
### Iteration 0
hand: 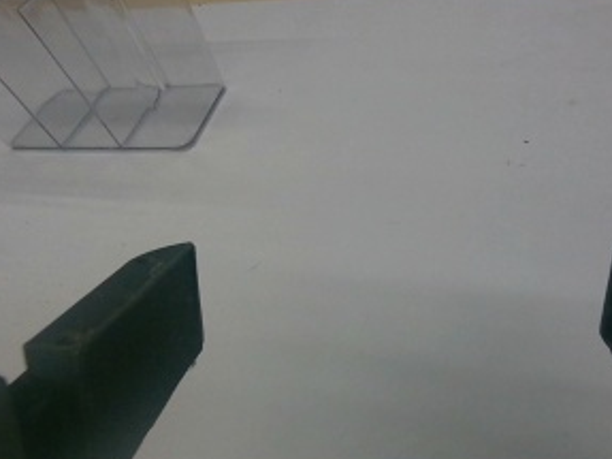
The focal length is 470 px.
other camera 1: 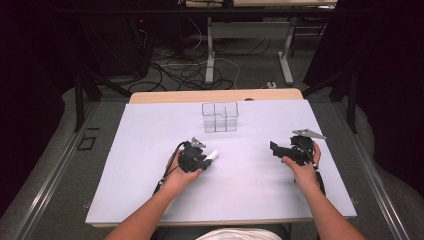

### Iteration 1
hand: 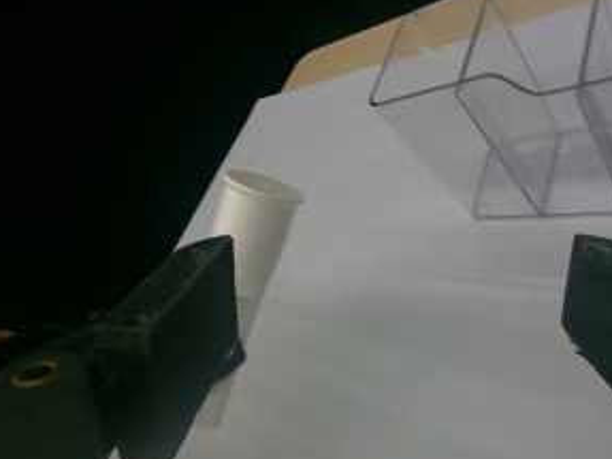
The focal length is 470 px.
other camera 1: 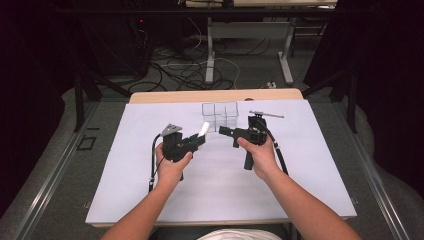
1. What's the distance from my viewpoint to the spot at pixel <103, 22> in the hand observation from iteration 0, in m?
approx. 0.215 metres
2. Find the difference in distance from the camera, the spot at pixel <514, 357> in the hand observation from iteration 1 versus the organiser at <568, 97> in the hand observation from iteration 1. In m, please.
approx. 0.050 metres
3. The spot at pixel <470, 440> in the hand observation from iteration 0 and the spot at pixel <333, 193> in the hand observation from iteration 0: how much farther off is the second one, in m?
approx. 0.078 metres
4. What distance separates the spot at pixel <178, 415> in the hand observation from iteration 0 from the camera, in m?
approx. 0.165 metres
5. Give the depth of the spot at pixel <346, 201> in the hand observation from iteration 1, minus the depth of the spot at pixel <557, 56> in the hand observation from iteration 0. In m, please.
0.118 metres
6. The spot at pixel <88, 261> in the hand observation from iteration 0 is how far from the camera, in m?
approx. 0.223 metres
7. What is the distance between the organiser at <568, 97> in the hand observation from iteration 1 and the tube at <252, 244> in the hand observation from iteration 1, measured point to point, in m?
approx. 0.120 metres
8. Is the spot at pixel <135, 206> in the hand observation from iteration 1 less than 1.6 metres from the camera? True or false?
true
